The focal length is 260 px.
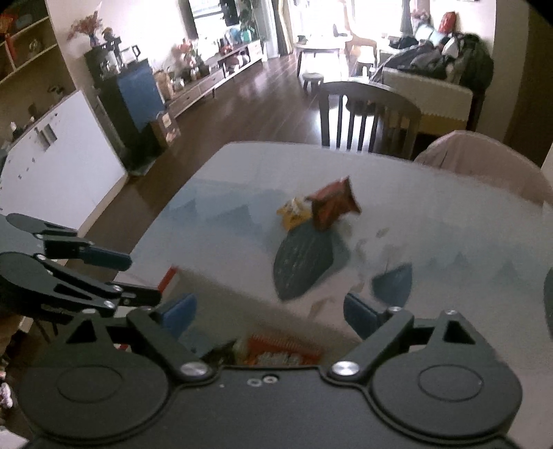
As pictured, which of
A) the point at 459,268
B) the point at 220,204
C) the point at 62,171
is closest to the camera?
the point at 459,268

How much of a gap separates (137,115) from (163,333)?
2.287 m

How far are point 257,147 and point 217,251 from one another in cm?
32.9

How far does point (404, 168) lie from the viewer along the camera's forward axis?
0.536m

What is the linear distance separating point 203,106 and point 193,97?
0.994 ft

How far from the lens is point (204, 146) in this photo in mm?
2088

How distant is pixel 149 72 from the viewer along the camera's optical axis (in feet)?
5.602

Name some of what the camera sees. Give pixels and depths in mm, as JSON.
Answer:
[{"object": "red-brown bag", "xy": [331, 203], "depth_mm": 440}, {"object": "red snack bag", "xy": [283, 352], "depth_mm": 320}, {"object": "small yellow bag", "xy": [292, 213], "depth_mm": 470}]

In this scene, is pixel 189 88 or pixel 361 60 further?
pixel 361 60

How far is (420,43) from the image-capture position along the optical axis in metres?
1.471

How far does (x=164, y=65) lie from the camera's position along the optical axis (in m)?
2.180

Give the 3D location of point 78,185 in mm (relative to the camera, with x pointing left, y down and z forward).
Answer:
(1445, -380, 1466)

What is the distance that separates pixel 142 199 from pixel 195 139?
0.808 metres

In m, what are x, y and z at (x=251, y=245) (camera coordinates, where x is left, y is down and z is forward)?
(0.040, 0.015, 0.467)

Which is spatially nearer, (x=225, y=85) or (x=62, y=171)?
(x=62, y=171)

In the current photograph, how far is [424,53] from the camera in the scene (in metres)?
1.392

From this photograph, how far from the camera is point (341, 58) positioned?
272.5 centimetres

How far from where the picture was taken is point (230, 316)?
37.6cm
